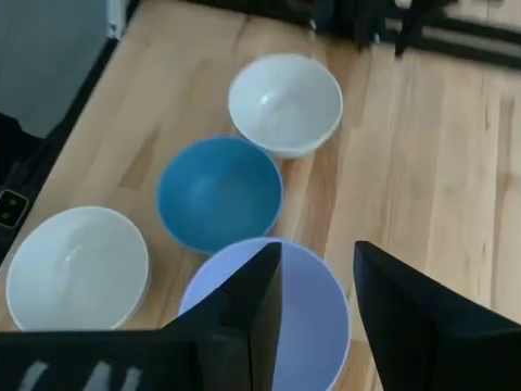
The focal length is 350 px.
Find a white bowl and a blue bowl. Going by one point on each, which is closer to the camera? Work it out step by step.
White bowl: at (78, 275), depth ~ 41.4 cm
Blue bowl: at (220, 184), depth ~ 48.0 cm
Compare the depths: 41.4 < 48.0
Closer: white bowl
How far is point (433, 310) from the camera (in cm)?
6.5
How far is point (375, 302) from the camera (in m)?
0.087
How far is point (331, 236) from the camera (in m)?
0.480
